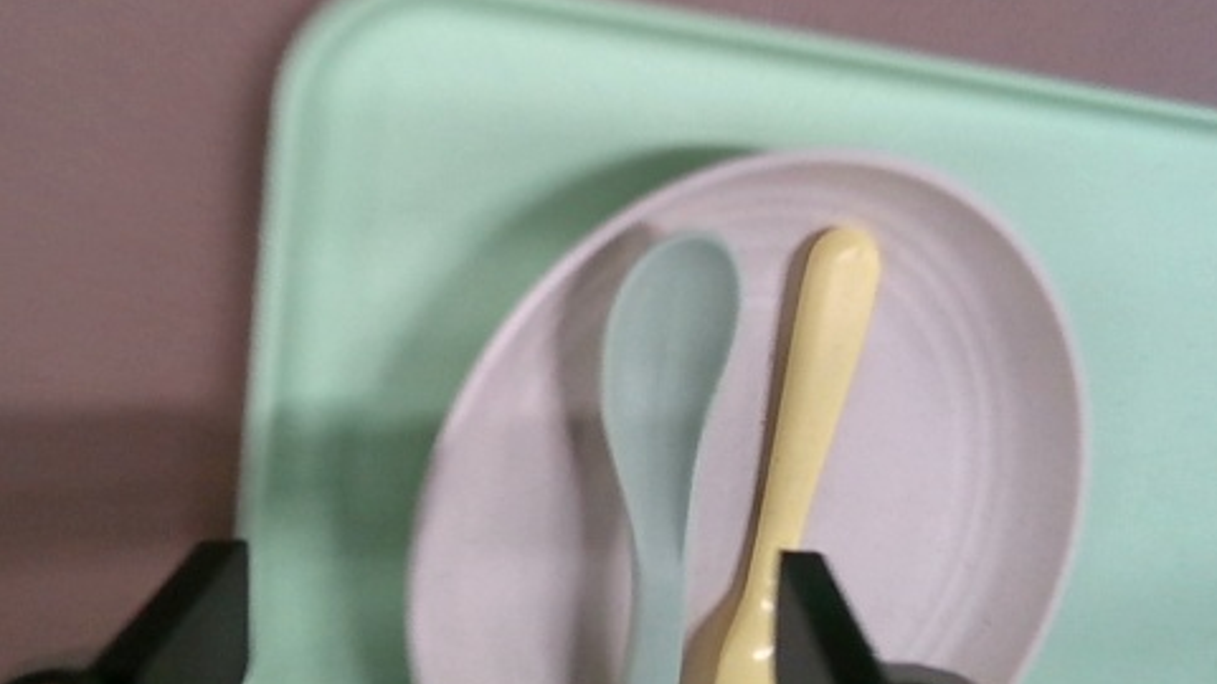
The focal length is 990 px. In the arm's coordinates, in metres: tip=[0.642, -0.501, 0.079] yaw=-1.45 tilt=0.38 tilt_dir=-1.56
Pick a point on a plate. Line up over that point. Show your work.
Plate: pixel (946, 459)
Where the gripper would land: (436, 501)
Gap right in the picture ≈ 0.149 m
Gap up in the picture ≈ -0.017 m (as if seen from straight overhead; perspective puts the point's pixel above the landing spot)
Picture right, in the arm's axes = (cos(yaw), sin(yaw)) = (cos(-1.45), sin(-1.45)) = (0.121, -0.993)
Picture up, in the arm's axes = (-sin(yaw), cos(yaw)) = (0.993, 0.121)
Move = gap right × picture right + gap up × picture up = 0.149 × (0.121, -0.993) + (-0.017) × (0.993, 0.121) = (0.001, -0.150) m
Goal = tip + move = (0.642, -0.501) + (0.001, -0.150) = (0.643, -0.651) m
Distance to move = √(0.001² + (-0.150)²) = 0.150 m
Lined up before the move (within 0.02 m)? 0.150 ≥ 0.02, so no
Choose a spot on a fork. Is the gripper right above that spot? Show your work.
Fork: pixel (802, 459)
Where the gripper would land: (436, 501)
Gap right in the picture ≈ 0.094 m
Gap up in the picture ≈ -0.005 m (as if seen from straight overhead; perspective puts the point's pixel above the landing spot)
Picture right, in the arm's axes = (cos(yaw), sin(yaw)) = (cos(-1.45), sin(-1.45)) = (0.121, -0.993)
Picture up, in the arm's axes = (-sin(yaw), cos(yaw)) = (0.993, 0.121)
Move = gap right × picture right + gap up × picture up = 0.094 × (0.121, -0.993) + (-0.005) × (0.993, 0.121) = (0.006, -0.094) m
Goal = tip + move = (0.642, -0.501) + (0.006, -0.094) = (0.648, -0.595) m
Distance to move = √(0.006² + (-0.094)²) = 0.094 m
Lined up (within 0.02 m)? 0.094 ≥ 0.02, so no
